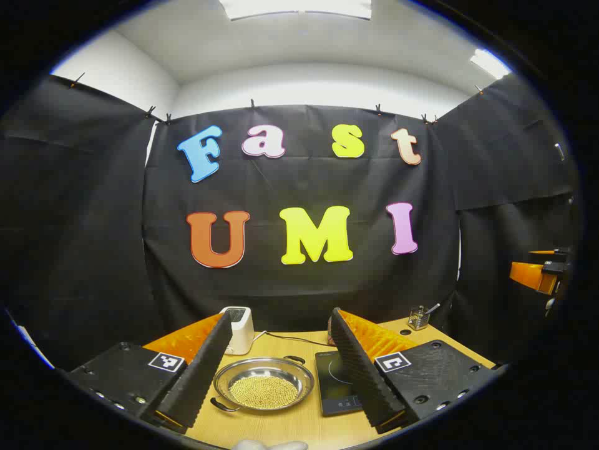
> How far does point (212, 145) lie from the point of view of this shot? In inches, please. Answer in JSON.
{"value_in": 30.7}
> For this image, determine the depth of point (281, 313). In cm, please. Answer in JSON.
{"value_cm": 75.8}
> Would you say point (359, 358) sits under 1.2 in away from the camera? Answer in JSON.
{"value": false}
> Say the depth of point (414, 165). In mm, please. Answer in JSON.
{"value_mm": 842}
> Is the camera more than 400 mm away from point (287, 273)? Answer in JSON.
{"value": true}
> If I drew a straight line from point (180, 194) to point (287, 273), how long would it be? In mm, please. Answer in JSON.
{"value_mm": 603}
